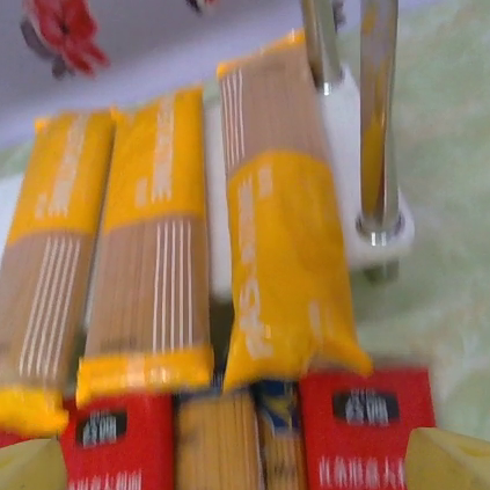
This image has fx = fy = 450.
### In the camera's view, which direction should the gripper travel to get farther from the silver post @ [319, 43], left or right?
left

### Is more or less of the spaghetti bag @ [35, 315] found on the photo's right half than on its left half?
less

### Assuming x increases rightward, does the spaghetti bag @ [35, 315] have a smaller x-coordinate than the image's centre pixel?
yes

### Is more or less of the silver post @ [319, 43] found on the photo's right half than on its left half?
more

